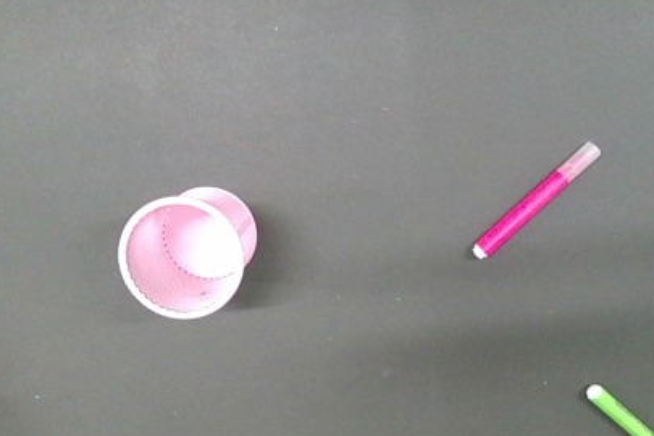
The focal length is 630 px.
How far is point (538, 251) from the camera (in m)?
0.549
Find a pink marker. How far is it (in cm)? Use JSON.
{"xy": [585, 157], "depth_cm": 52.4}
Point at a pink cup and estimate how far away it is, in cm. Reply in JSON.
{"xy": [189, 243], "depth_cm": 54.1}
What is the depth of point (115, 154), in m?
0.528
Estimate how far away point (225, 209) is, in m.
0.492
